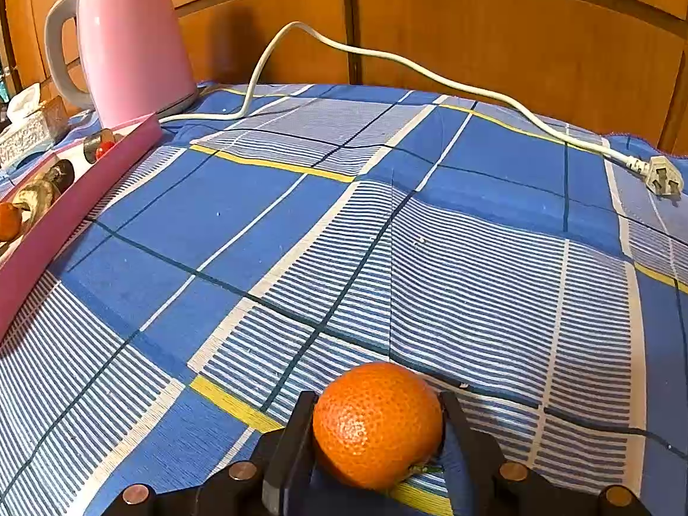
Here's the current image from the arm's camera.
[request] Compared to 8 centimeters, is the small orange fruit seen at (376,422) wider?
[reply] No
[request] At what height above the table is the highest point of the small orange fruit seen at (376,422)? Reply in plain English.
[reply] It reaches 3.0 centimeters.
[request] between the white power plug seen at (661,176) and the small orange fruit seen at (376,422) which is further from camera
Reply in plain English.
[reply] The white power plug, by depth.
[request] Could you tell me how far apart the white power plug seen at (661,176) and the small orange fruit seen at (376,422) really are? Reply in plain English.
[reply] They're about 29.8 centimeters apart.
